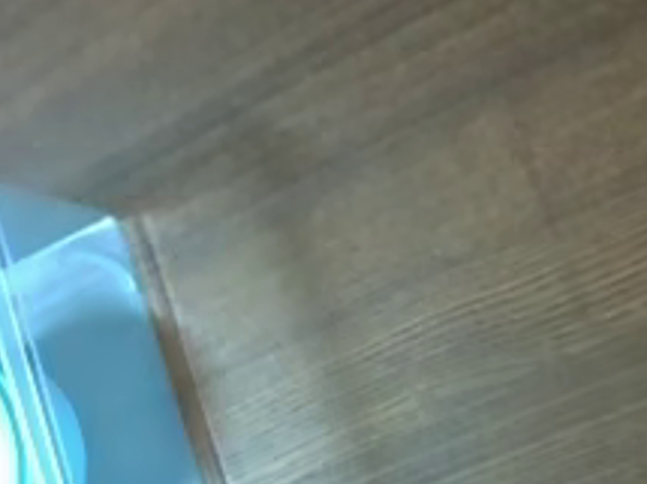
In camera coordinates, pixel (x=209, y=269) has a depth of 43 cm.
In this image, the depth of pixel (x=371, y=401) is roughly 39 cm.
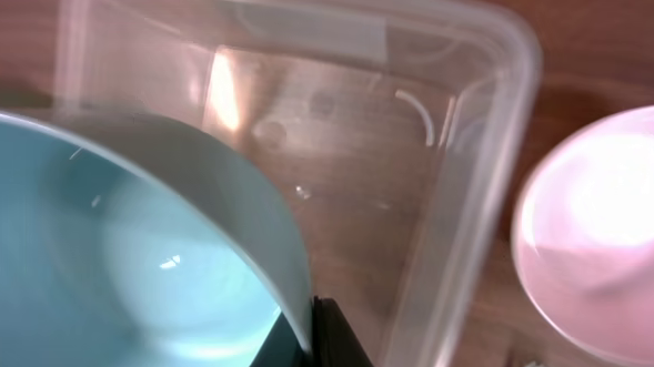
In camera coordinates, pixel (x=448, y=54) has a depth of 21 cm.
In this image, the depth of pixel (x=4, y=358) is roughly 11 cm.
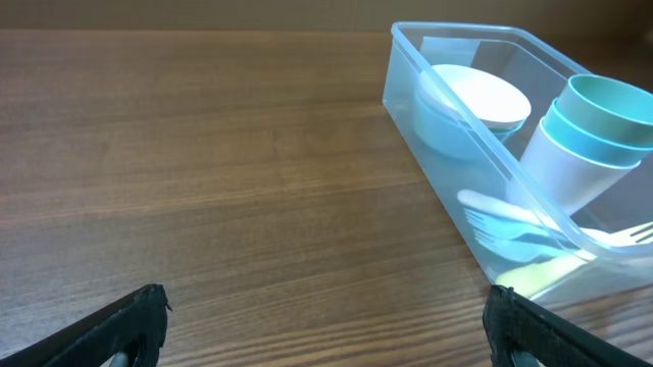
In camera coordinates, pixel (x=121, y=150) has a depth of 32 cm.
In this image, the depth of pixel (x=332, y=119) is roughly 40 cm.
